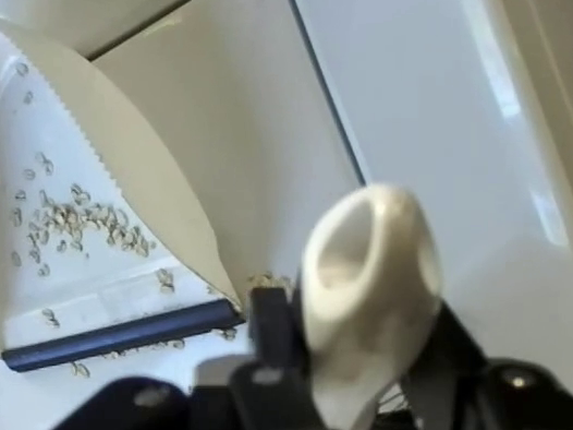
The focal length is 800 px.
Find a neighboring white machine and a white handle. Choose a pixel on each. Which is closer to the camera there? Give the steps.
Neighboring white machine: at (329, 11), depth ≈ 35.1 cm
White handle: at (368, 278), depth ≈ 14.5 cm
Compare the depths: 14.5 < 35.1
Answer: white handle
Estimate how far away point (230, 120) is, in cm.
39.7
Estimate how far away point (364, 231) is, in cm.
14.8
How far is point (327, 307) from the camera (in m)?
0.15
